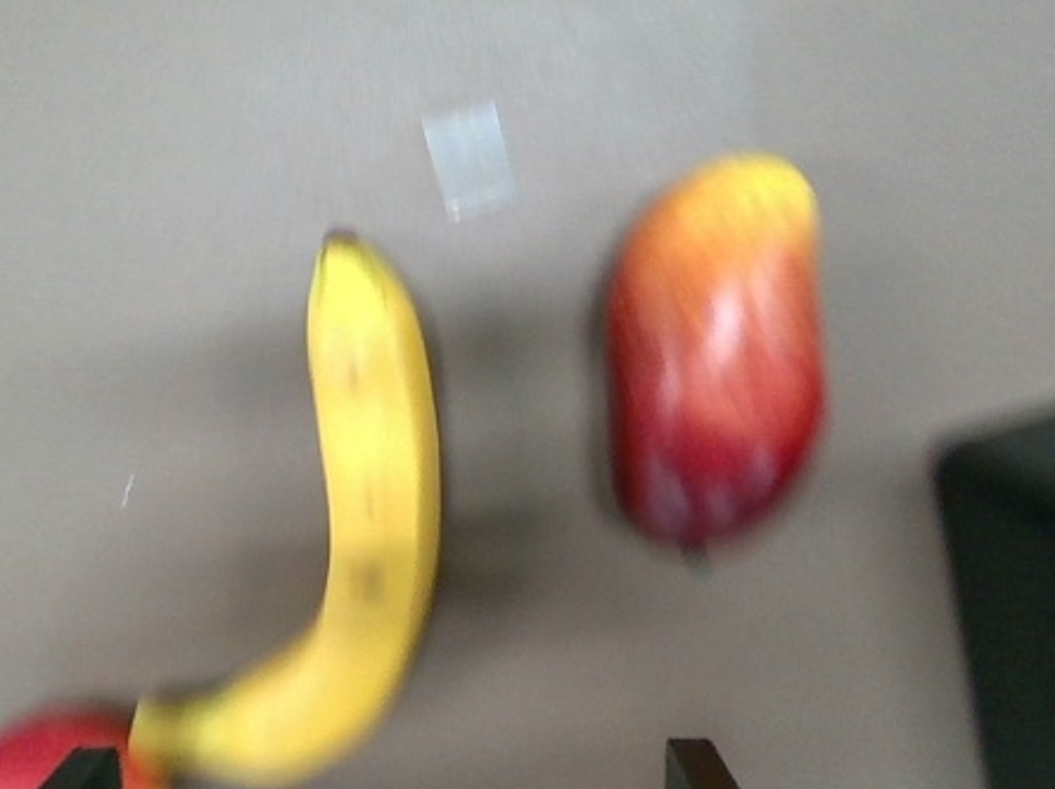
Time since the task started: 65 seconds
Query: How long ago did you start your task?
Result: I started the task 65 seconds ago.
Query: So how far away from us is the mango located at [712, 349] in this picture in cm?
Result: Approximately 25.6 cm.
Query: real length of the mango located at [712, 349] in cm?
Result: Looks like 11.2 cm.
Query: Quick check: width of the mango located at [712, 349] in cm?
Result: Looks like 6.2 cm.
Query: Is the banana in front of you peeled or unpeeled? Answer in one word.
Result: Unpeeled
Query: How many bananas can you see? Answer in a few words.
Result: Just one banana.
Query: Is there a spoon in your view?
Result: No, there isn't.
